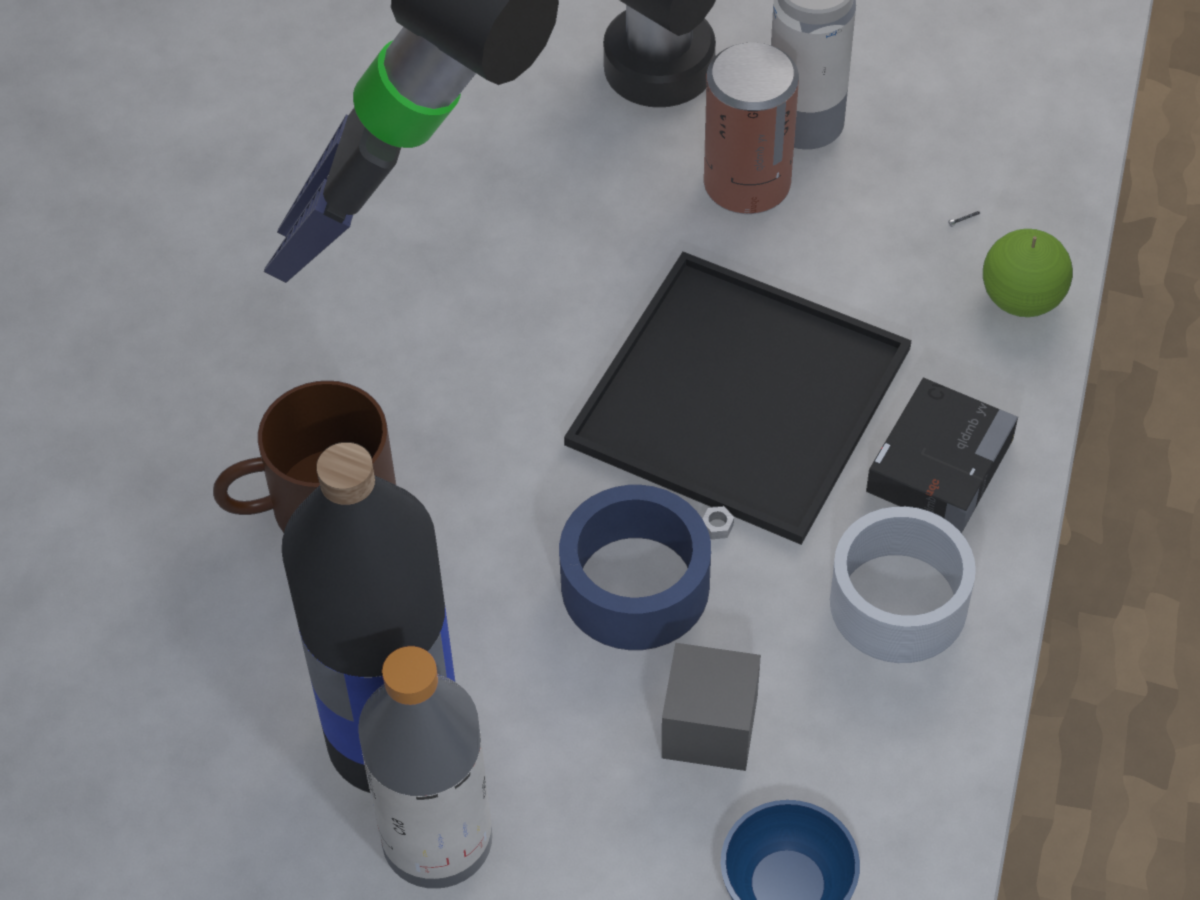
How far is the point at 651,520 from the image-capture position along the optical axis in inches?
63.99

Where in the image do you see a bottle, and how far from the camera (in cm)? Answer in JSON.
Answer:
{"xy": [361, 592], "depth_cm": 134.3}

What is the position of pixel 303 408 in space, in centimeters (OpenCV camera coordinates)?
(-20.2, -2.8, 164.0)

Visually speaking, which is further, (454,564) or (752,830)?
(454,564)

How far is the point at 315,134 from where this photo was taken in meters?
1.861

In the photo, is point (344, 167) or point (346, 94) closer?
point (344, 167)

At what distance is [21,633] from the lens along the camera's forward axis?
1612 mm

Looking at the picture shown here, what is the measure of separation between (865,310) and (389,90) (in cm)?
46.3

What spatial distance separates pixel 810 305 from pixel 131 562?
51.5 centimetres

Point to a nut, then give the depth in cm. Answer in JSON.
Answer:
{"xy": [722, 516], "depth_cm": 165.0}

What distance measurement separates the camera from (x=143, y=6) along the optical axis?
194.2 centimetres

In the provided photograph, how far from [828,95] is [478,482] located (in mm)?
399

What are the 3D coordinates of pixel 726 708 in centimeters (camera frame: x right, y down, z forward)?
(7.9, 16.2, 151.0)

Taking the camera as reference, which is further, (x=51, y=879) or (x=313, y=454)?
(x=313, y=454)

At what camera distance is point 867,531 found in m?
1.599

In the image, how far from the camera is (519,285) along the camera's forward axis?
1773 millimetres

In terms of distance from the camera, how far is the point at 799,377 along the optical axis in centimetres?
171.8

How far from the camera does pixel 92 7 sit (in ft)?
6.371

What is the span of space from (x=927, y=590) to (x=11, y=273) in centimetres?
71.3
